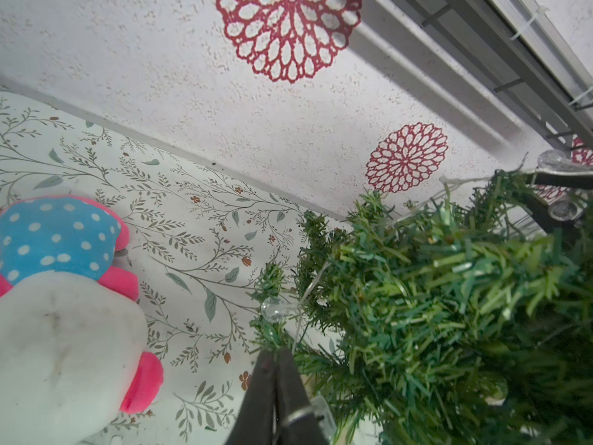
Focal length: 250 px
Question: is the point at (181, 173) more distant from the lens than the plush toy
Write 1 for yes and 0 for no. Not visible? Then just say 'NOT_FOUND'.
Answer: 1

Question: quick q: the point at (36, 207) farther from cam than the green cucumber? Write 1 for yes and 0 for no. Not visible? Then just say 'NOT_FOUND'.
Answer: NOT_FOUND

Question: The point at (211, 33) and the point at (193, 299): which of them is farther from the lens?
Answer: point at (211, 33)

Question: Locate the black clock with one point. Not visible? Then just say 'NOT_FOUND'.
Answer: NOT_FOUND

